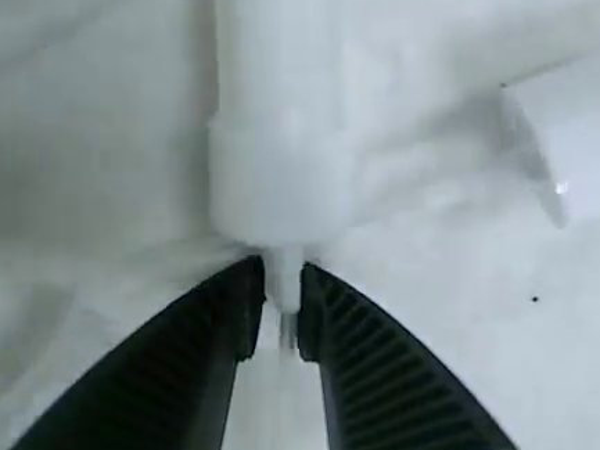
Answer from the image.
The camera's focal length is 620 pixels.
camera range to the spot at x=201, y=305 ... 11.1 cm
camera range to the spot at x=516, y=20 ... 9.9 cm
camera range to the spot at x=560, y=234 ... 11.5 cm
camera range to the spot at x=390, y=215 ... 11.5 cm
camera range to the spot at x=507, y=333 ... 12.5 cm
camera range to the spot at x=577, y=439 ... 13.5 cm
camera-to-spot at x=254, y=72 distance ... 9.5 cm
